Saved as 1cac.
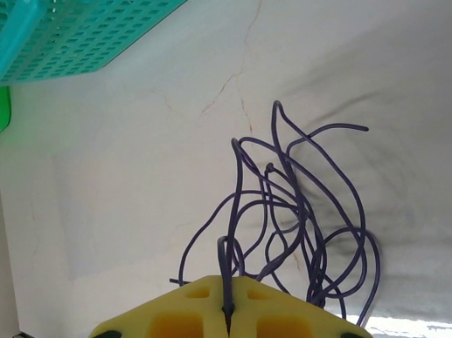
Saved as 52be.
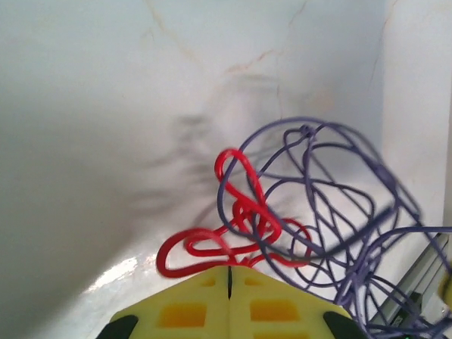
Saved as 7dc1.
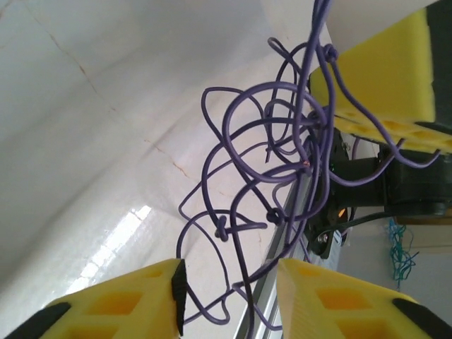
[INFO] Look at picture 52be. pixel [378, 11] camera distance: 235 mm
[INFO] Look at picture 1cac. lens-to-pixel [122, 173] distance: 313 mm
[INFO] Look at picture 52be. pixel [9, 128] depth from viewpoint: 77 mm
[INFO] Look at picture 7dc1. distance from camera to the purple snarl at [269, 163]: 267 mm
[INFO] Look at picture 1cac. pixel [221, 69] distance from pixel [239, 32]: 25 mm
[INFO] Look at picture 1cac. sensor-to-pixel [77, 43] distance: 234 mm
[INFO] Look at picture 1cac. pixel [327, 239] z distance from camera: 168 mm
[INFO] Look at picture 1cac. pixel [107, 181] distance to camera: 336 mm
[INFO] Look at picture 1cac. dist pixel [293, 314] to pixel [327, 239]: 104 mm
